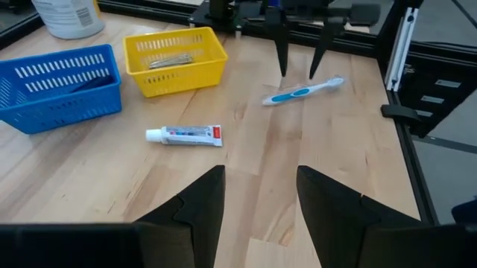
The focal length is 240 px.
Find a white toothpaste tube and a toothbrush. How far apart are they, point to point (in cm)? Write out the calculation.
White toothpaste tube: at (204, 135), depth: about 33.3 cm
Toothbrush: at (333, 82), depth: about 43.4 cm
Difference across the image: about 23.8 cm
Depth difference = 43.4 - 33.3 = 10.1 cm
Straight-line distance = sqrt(difference across the image^2 + depth difference^2) = sqrt(23.8^2 + 10.1^2) = 25.9 cm
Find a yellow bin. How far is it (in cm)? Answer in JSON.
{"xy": [150, 48], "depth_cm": 42.5}
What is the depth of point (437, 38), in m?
2.371
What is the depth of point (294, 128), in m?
0.369
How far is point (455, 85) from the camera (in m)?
0.514
